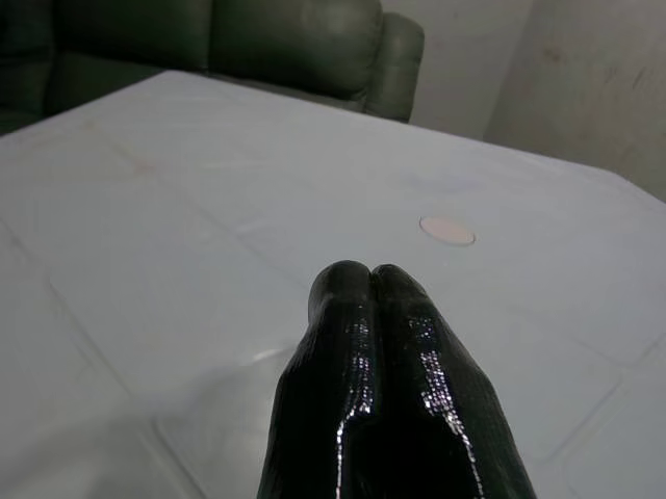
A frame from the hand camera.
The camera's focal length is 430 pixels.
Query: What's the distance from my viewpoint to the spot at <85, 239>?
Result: It's about 23 centimetres away.
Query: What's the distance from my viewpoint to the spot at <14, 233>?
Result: It's about 23 centimetres away.
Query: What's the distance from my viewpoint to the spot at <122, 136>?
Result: It's about 38 centimetres away.
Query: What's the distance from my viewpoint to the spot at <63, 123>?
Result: It's about 38 centimetres away.
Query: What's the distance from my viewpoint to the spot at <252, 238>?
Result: It's about 27 centimetres away.
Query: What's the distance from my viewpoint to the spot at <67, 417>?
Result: It's about 15 centimetres away.
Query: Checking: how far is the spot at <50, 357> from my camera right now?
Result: 16 centimetres or so.
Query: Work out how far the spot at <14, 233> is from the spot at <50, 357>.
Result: It comes to 10 centimetres.
